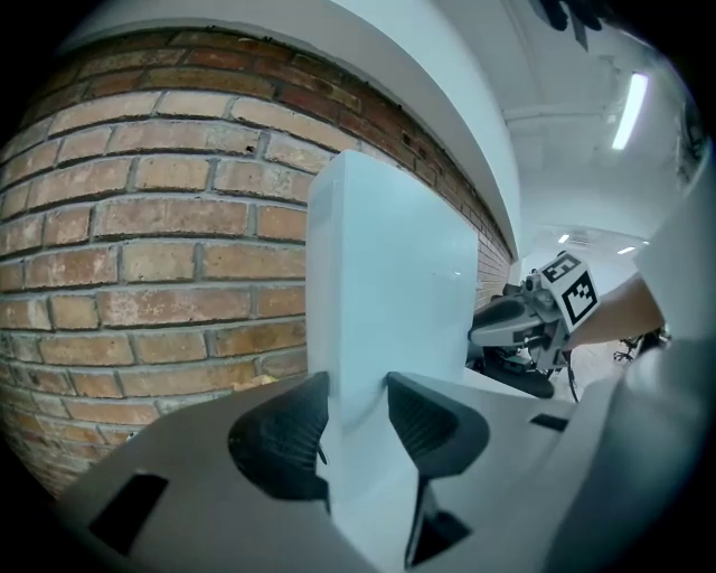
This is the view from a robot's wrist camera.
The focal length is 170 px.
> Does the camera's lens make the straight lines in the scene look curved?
Yes, the wide-angle lens bends the straight lines, such as the rows of the wall.
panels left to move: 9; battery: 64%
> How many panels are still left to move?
9 panels
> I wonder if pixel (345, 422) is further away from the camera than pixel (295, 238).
No
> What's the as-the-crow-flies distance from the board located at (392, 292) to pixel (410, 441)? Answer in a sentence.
The 3D distance between the board located at (392, 292) and pixel (410, 441) comes to 3.4 inches.
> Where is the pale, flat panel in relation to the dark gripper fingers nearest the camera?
The panel is between the two dark gripper fingers.
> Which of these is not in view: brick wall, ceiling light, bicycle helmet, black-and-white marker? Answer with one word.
Helmet
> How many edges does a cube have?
12 edges
